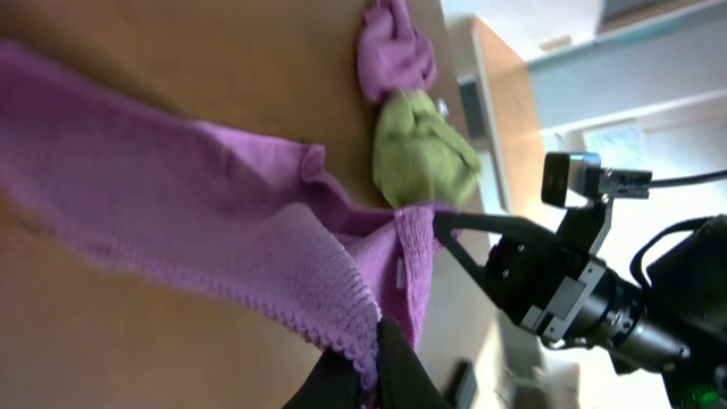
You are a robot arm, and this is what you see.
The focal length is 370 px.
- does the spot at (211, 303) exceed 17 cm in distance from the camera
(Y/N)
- Y
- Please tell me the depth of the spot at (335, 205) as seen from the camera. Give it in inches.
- roughly 13.1 in
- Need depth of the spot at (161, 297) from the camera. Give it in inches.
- roughly 9.0 in
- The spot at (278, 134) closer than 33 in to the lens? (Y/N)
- Y
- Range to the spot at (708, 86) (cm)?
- roughly 248.5 cm
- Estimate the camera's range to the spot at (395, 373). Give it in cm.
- roughly 6.4 cm
